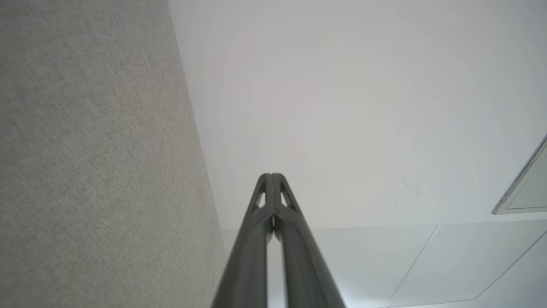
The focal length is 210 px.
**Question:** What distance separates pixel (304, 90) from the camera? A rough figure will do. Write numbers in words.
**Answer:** fifty-four centimetres

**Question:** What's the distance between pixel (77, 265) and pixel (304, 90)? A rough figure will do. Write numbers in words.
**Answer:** fifty centimetres

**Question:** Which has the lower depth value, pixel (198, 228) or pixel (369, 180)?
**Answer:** pixel (198, 228)

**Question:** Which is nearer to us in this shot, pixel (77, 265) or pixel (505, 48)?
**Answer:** pixel (77, 265)

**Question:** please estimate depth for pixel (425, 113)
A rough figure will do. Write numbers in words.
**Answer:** fifty-three centimetres

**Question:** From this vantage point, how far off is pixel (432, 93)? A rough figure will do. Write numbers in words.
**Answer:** fifty-one centimetres

